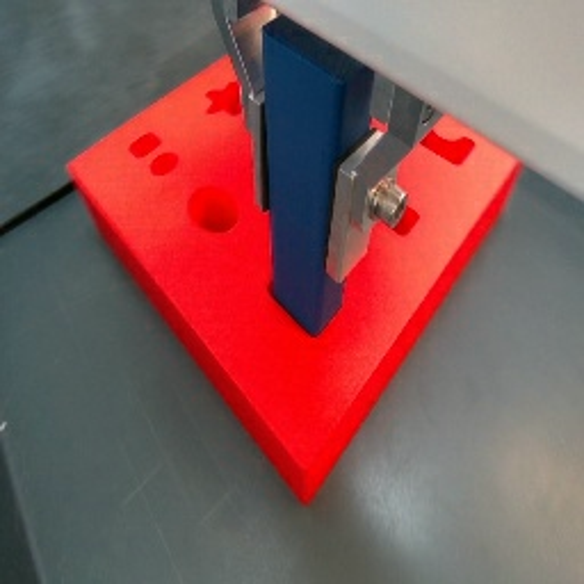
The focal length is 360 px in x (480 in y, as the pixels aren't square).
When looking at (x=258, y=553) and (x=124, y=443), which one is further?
(x=124, y=443)

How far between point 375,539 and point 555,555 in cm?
8.5

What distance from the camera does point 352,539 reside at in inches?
7.00

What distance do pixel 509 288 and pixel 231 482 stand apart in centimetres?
20.6

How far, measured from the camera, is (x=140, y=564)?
17.7 cm

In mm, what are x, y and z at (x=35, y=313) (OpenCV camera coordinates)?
(-178, 10, 252)

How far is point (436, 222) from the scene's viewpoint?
21.2cm

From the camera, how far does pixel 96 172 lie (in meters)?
0.241

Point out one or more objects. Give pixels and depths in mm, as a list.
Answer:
- flat red block [265,343]: 178 mm

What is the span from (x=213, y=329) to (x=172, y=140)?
127mm

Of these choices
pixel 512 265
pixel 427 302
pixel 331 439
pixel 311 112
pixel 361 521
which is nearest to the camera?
pixel 311 112

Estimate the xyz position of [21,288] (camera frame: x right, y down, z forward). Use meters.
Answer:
(-0.196, -0.003, 0.264)

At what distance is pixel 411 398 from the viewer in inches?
8.28

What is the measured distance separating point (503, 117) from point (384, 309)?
129mm

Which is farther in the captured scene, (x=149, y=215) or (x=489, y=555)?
(x=149, y=215)

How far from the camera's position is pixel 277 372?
17.0 cm

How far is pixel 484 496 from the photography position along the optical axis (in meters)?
0.184

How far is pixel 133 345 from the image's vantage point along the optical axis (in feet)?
0.774
